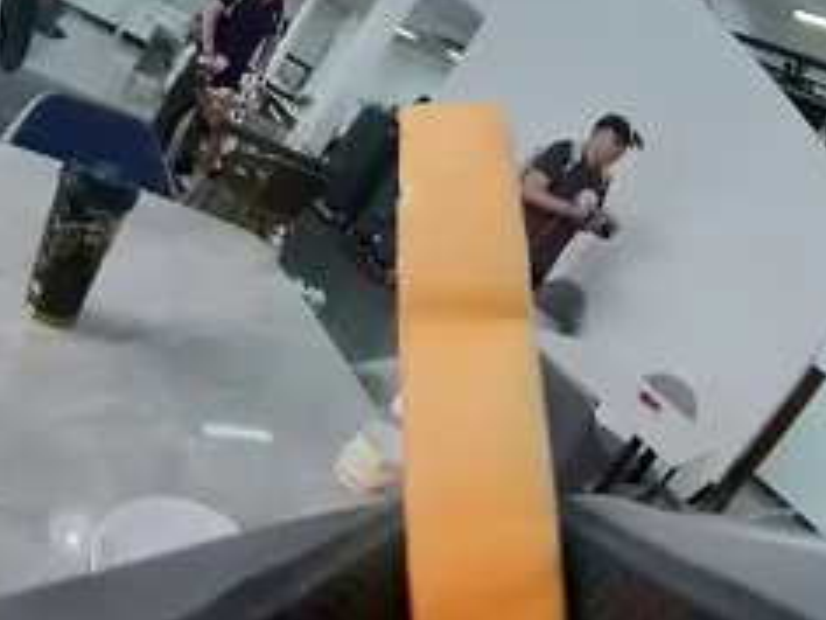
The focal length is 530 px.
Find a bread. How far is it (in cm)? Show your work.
Pixel: (470, 394)
Opposite edges: (404, 492), (554, 480)
Size in the image = √((554 - 404)² + (492 - 480)²) = 150 px
Real size ≈ 2.8 cm
Depth = focal length × real size / size in the image = 530 × 2.8 / 150 = 9.9 cm
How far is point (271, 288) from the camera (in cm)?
94.3
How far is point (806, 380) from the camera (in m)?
3.561
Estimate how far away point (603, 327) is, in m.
3.123
